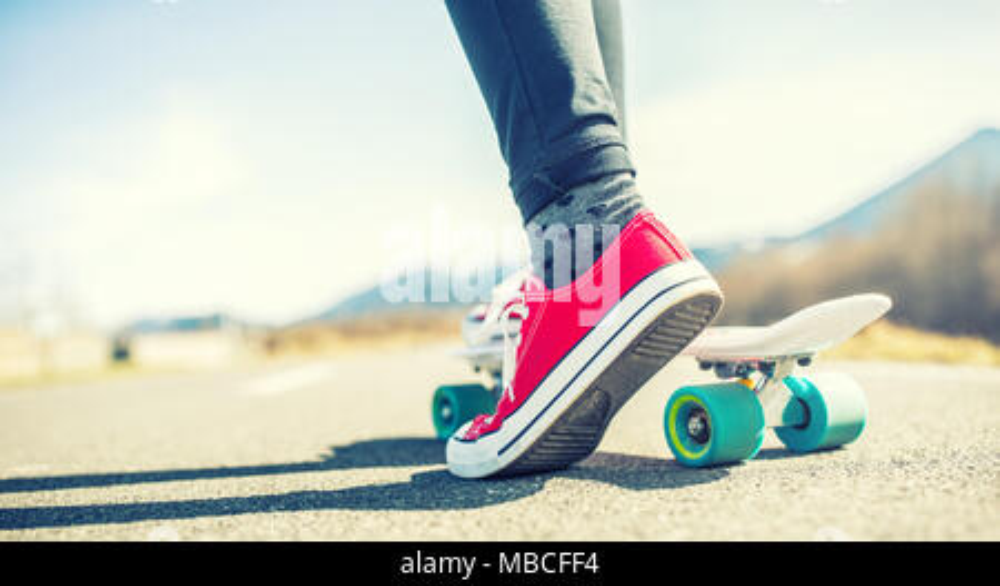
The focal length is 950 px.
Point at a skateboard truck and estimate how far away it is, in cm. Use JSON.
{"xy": [770, 387], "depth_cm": 72.7}
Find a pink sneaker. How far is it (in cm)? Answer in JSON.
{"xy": [585, 351], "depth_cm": 63.4}
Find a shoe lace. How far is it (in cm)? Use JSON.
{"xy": [510, 322], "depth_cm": 72.6}
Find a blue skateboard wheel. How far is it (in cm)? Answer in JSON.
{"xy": [714, 425], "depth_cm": 65.9}
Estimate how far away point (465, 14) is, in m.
0.65
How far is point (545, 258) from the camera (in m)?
0.67
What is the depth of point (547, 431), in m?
0.64
